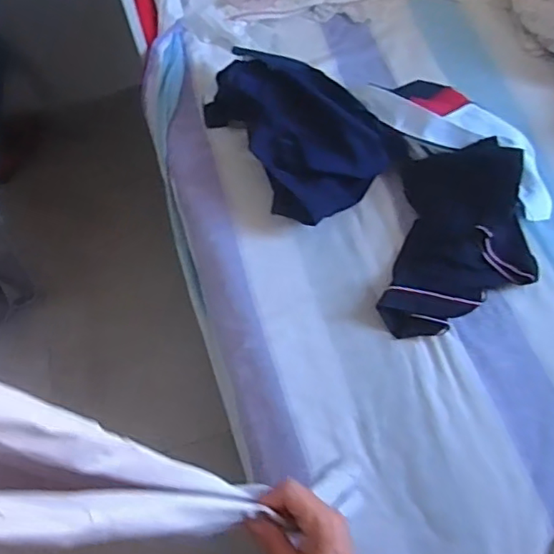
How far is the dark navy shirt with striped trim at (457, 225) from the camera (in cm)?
93.5
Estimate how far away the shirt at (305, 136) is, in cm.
104.4
